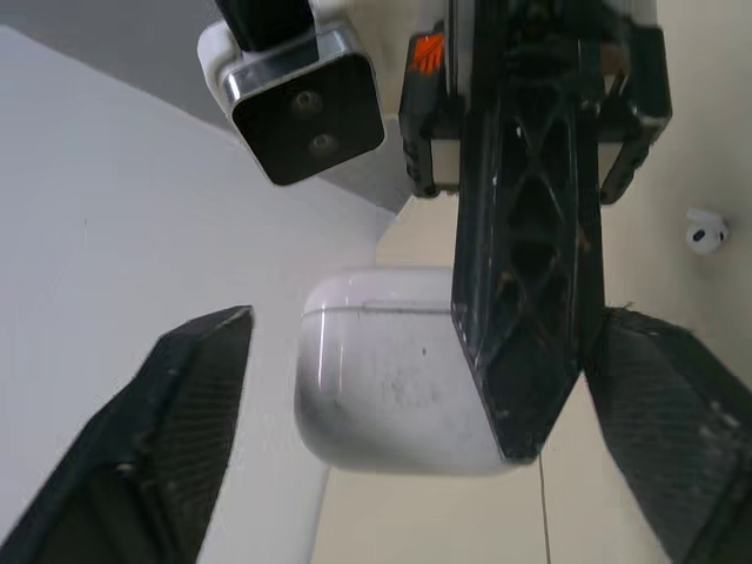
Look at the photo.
Operator: Point to the lid, then give the depth in cm.
Robot: (x=376, y=290), 9 centimeters
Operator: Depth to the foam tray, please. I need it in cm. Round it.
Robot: I'd need a view that shows the foam tray, and this one doesn't.
